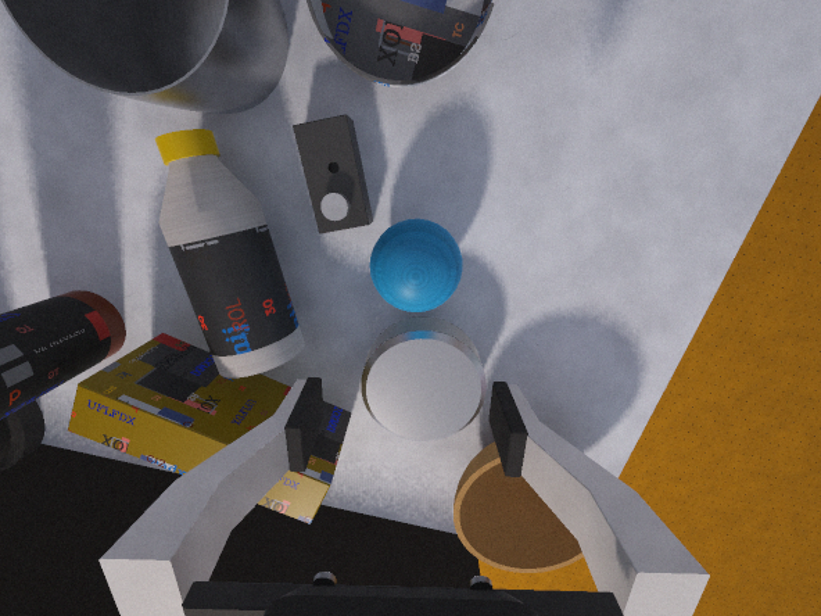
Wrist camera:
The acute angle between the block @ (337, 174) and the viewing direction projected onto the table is 14°.
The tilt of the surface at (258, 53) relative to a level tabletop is 87°.
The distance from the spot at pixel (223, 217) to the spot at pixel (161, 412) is 0.12 m.
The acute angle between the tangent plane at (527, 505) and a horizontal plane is 49°.
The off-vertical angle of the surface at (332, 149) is 90°.
